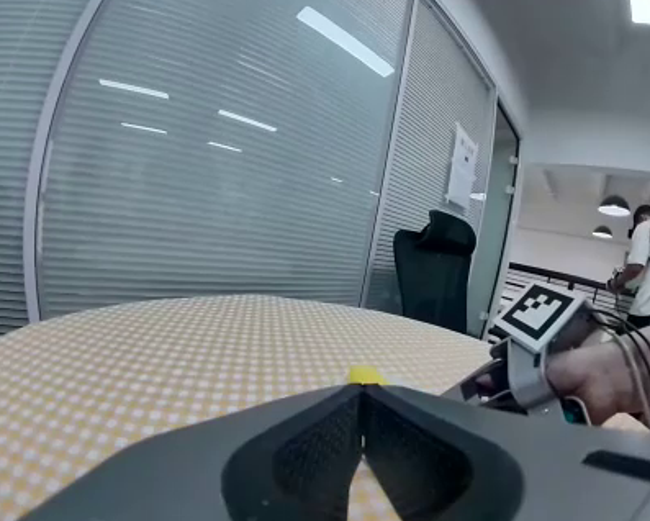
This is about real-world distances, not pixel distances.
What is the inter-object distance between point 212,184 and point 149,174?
6.21 inches

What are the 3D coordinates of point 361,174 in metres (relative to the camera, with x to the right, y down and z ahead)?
(0.132, -0.327, 0.902)

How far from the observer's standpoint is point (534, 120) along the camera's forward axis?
76.42 inches

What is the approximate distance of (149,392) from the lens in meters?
0.23

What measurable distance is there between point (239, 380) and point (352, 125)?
0.87m

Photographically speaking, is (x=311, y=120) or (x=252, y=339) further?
(x=311, y=120)

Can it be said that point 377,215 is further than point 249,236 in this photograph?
Yes

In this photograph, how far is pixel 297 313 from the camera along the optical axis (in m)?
0.57

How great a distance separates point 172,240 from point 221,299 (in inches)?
7.92

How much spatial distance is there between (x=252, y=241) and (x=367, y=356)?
0.48 m

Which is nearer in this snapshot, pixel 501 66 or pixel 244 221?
pixel 244 221

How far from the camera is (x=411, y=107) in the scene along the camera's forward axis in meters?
0.98

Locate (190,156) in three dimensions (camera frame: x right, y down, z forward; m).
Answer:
(-0.345, -0.264, 0.577)

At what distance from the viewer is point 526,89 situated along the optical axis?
1.86 metres

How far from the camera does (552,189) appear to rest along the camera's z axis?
2.17 metres

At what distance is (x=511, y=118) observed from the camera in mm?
1716

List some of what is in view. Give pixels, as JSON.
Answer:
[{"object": "glass wall", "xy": [203, 128]}]

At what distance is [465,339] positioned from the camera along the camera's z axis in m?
0.51
